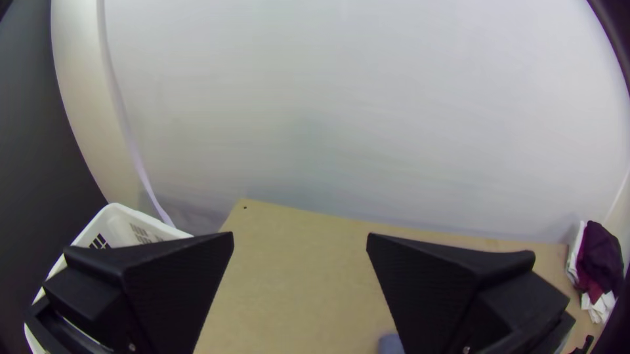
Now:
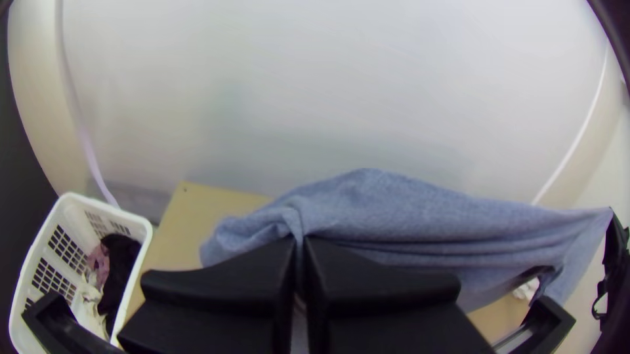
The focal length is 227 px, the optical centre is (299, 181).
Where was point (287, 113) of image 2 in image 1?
[364, 113]
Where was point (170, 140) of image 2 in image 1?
[227, 151]
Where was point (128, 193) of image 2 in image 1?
[183, 210]
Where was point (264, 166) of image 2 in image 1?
[338, 181]
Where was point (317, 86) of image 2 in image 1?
[396, 79]
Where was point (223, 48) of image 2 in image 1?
[282, 39]
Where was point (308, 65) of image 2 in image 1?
[382, 53]
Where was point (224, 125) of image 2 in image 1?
[289, 131]
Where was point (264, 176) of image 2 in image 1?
[338, 193]
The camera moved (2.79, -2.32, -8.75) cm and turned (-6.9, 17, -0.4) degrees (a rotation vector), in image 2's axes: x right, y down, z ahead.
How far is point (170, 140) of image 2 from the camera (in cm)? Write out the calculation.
In image 1: (227, 151)
Lens distortion: too large to triangulate
Estimated depth ≈ 51.7 cm
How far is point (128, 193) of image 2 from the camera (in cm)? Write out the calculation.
In image 1: (183, 210)
Lens distortion: too large to triangulate
Estimated depth ≈ 65.8 cm
